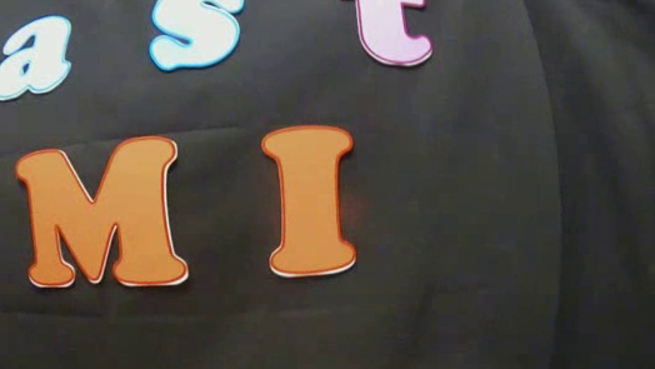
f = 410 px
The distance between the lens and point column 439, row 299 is 29.3 inches.
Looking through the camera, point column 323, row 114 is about 28.9 inches away.
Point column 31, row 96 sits 25.6 inches from the camera.
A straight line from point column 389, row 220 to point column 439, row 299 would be 8.2 inches long.
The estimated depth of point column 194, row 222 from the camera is 26.9 inches.
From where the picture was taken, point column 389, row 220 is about 29.1 inches away.
